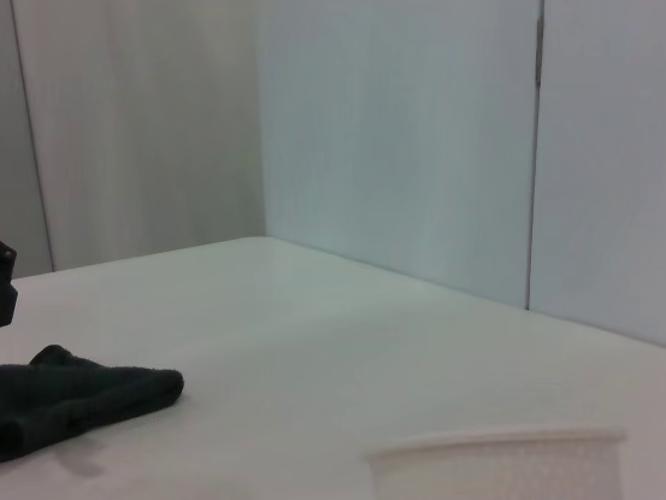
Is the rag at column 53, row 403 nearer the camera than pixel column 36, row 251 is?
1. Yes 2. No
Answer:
1.
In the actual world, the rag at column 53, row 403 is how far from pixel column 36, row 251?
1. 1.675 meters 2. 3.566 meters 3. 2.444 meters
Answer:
1.
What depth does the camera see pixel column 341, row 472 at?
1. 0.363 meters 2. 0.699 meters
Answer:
1.
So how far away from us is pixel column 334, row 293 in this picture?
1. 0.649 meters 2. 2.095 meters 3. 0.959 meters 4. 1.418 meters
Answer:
1.
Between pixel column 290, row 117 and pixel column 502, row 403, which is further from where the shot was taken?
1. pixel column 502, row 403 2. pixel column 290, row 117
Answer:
2.
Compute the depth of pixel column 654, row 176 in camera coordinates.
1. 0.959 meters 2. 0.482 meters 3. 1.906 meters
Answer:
2.
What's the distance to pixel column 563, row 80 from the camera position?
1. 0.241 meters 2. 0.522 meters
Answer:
2.
